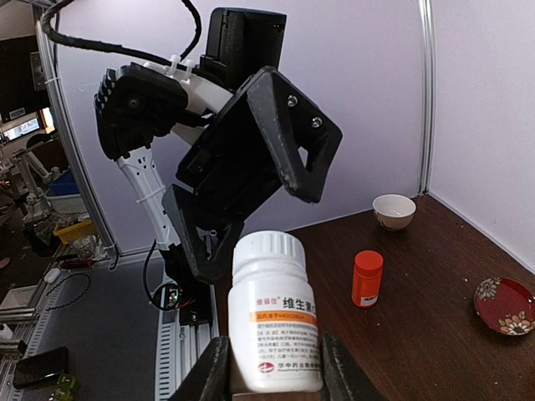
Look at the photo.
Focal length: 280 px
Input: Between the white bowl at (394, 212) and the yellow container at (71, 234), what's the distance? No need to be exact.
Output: about 40 inches
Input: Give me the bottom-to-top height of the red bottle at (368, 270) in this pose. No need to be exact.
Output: about 4 inches
